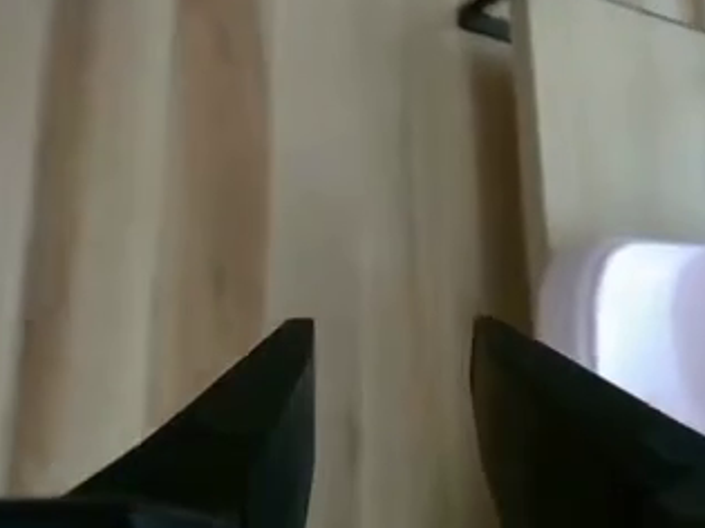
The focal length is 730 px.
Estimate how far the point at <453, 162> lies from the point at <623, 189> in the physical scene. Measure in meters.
Around 0.078 m, point to point.
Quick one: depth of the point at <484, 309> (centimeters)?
It's 33.8 cm away.
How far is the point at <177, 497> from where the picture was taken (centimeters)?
The depth is 5.8 cm.
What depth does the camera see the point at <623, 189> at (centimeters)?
It's 33.1 cm away.
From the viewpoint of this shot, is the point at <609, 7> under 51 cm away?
yes
